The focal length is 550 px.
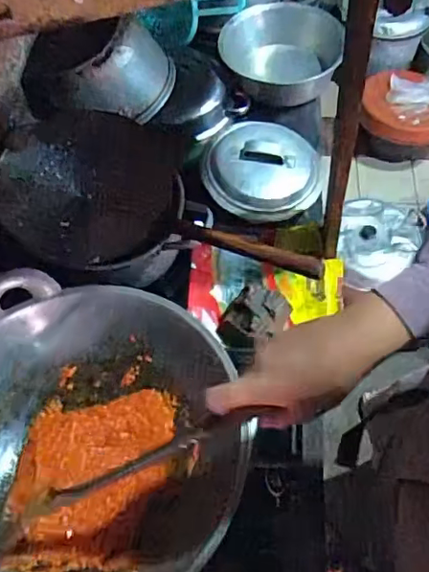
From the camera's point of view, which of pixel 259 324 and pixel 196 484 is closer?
pixel 196 484

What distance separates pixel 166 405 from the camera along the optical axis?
714 mm

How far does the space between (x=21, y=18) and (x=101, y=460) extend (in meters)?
0.496

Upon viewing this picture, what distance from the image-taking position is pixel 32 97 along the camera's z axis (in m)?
0.989

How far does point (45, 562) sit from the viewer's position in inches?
24.70

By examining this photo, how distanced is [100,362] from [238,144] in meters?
0.449

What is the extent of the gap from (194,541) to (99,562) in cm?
10.2

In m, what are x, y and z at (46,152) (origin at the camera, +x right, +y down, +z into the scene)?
(-0.260, -0.209, 0.867)

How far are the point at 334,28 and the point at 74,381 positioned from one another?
929mm

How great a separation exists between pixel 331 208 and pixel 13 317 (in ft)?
1.597

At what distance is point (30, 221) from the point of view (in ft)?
2.736

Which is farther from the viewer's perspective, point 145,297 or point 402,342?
point 145,297

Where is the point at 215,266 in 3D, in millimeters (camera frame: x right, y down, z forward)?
(4, -35, 959)

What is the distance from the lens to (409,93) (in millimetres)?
1697

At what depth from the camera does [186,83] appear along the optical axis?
3.602 feet

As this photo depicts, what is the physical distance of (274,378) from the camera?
0.440m

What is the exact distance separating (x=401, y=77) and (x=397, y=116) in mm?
186

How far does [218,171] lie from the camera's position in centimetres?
92.7

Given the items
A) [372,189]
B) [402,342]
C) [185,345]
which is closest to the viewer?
[402,342]

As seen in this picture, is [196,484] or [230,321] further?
[230,321]

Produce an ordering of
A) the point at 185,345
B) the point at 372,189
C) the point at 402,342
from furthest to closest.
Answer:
the point at 372,189, the point at 185,345, the point at 402,342

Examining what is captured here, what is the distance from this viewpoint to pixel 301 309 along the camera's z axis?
36.33 inches

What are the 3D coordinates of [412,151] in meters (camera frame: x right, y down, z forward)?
(0.698, -0.473, 1.870)
